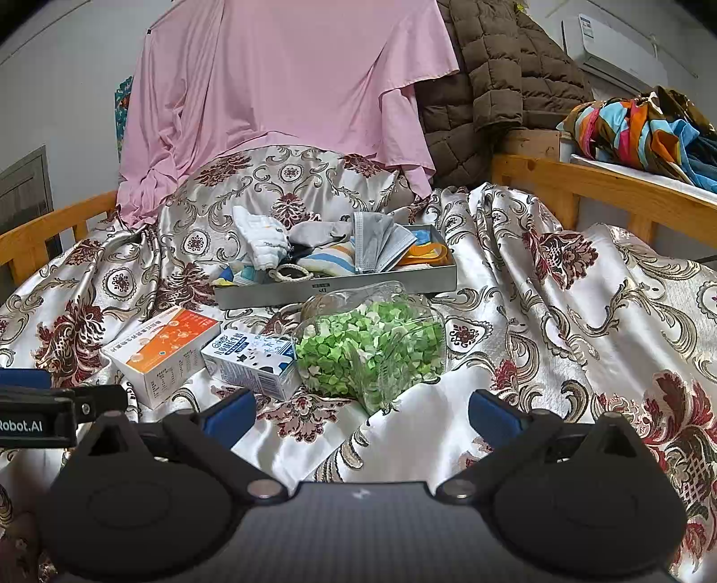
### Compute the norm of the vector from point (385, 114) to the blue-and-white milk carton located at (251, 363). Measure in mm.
802 mm.

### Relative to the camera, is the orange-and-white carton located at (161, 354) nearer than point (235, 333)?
Yes.

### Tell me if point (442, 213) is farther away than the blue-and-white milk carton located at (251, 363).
Yes.

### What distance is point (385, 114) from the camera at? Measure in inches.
32.0 in.

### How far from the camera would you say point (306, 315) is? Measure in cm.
37.0 cm.

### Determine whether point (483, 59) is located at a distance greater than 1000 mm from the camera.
No.

